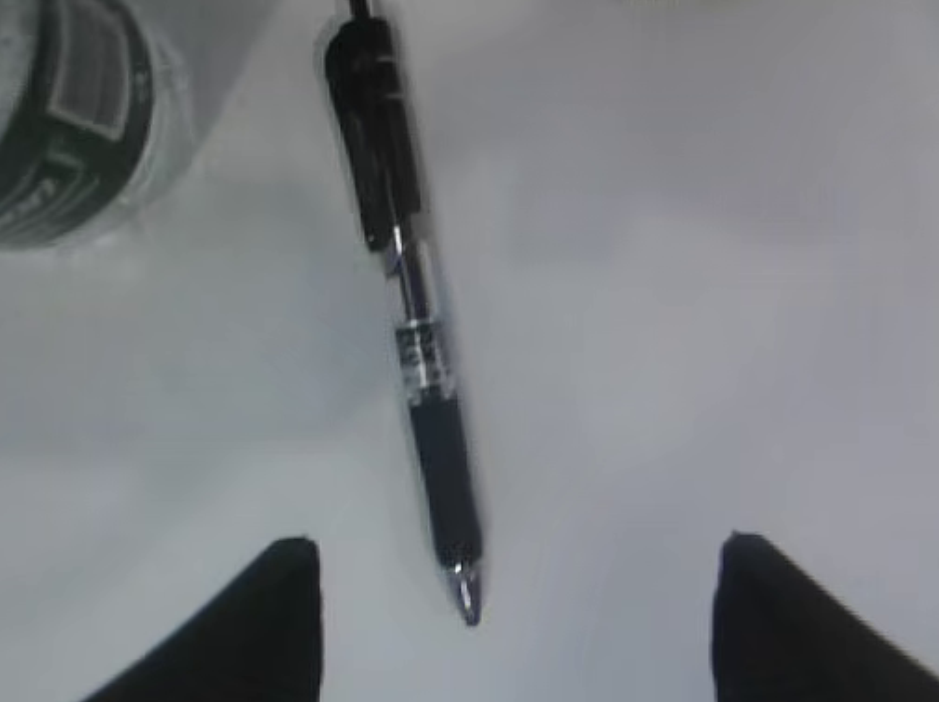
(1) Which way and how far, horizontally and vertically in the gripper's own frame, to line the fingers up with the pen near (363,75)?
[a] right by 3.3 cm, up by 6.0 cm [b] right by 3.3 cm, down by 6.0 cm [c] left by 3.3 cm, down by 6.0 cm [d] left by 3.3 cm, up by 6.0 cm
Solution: [d] left by 3.3 cm, up by 6.0 cm
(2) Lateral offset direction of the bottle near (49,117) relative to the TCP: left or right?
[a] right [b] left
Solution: [b] left
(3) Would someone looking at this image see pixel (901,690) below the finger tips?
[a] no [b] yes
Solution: [b] yes
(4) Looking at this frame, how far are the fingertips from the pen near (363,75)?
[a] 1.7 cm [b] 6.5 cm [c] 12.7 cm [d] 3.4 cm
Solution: [c] 12.7 cm
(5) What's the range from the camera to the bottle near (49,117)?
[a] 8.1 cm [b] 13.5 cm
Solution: [b] 13.5 cm
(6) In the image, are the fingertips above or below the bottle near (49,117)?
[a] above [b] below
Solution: [b] below
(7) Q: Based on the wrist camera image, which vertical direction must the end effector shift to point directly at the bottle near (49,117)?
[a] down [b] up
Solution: [b] up
